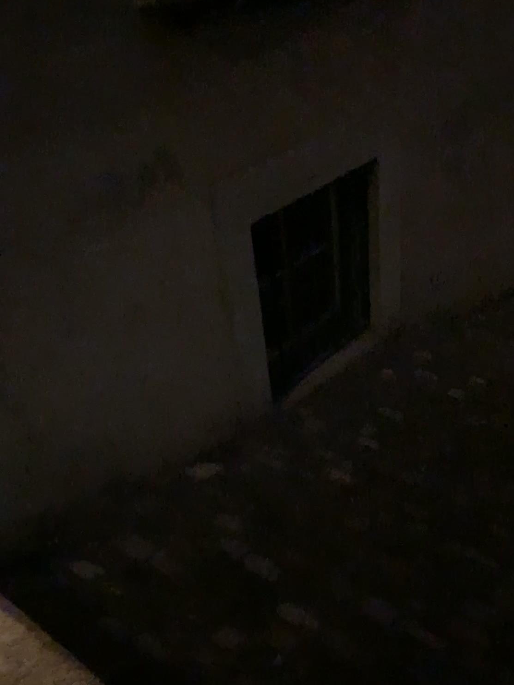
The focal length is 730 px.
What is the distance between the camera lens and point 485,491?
2189 millimetres

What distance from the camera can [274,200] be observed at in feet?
7.84

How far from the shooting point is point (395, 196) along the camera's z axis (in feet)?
9.71

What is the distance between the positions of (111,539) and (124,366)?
0.46 m

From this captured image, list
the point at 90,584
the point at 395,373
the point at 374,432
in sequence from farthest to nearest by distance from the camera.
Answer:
the point at 395,373, the point at 374,432, the point at 90,584

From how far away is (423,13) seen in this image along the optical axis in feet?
8.99

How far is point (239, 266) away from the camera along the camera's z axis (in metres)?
2.32

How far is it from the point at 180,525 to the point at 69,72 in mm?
1184

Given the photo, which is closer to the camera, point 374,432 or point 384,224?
point 374,432

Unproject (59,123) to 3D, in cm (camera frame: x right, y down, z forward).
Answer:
(-44, -49, 166)

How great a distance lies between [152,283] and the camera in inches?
79.9

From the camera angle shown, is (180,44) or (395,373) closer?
(180,44)

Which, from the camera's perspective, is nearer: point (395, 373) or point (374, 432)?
point (374, 432)

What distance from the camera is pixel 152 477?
2.20 metres

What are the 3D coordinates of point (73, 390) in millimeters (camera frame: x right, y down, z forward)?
(-470, 123, 1893)

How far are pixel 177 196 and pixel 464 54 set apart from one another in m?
1.69

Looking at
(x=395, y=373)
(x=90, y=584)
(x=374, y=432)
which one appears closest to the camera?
(x=90, y=584)

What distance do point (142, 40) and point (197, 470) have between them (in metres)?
1.23

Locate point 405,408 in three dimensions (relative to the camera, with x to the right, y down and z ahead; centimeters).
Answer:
(55, 24, 268)

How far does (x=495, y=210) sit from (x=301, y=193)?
156 centimetres

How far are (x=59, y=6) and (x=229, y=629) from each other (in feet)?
4.65

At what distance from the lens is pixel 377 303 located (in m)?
3.15

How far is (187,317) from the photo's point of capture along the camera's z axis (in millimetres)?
2181
